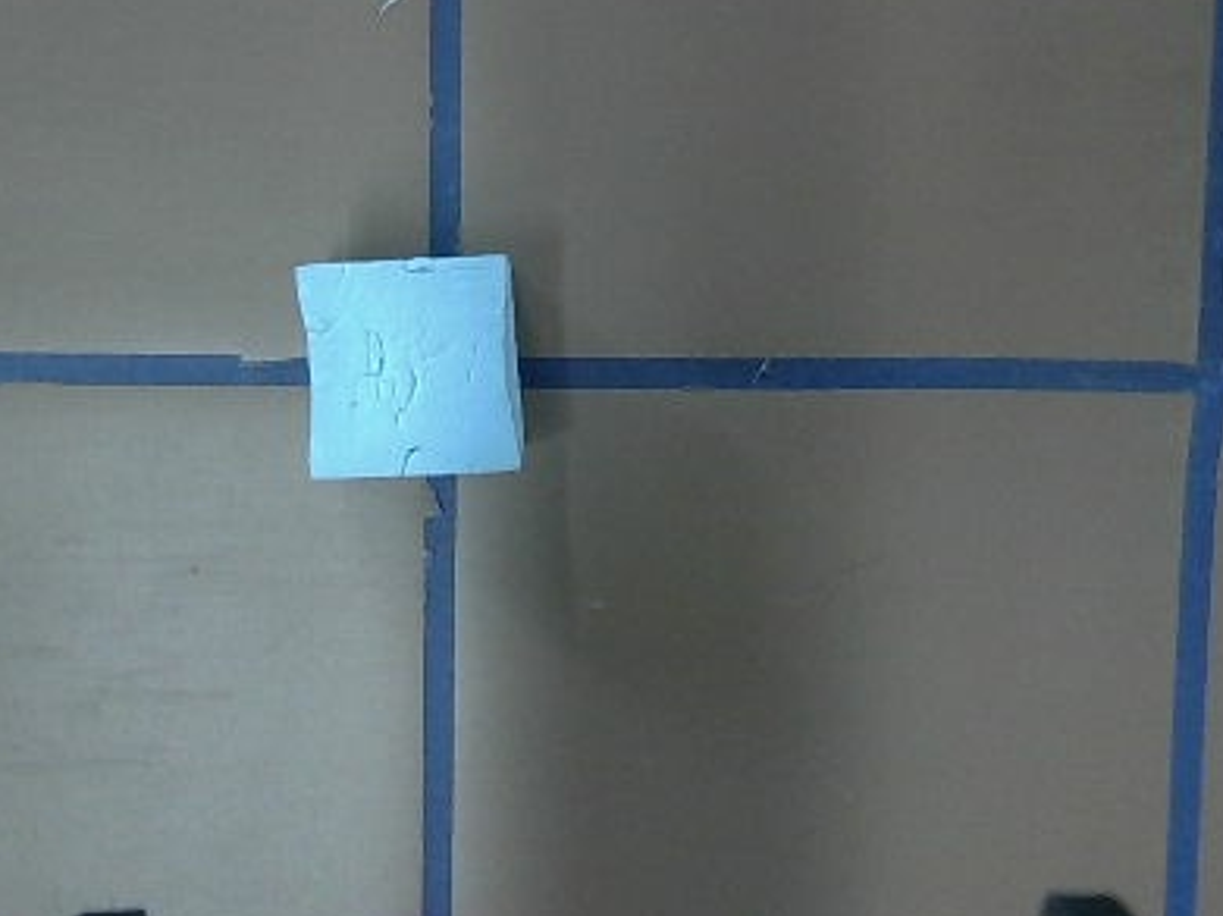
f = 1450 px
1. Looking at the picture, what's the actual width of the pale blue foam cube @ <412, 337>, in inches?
2
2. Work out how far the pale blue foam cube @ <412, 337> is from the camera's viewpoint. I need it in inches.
16
